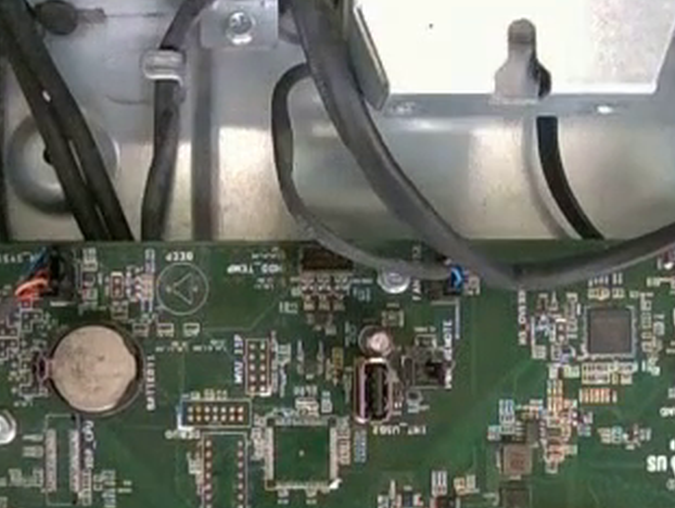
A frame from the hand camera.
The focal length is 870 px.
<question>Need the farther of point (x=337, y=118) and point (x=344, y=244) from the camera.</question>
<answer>point (x=344, y=244)</answer>
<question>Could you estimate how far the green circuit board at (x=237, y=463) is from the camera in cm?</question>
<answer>20.0</answer>
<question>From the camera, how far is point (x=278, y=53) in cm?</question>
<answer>22.9</answer>
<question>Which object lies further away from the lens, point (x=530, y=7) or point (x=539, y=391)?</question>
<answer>point (x=539, y=391)</answer>
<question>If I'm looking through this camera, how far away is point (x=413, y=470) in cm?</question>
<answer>20.3</answer>
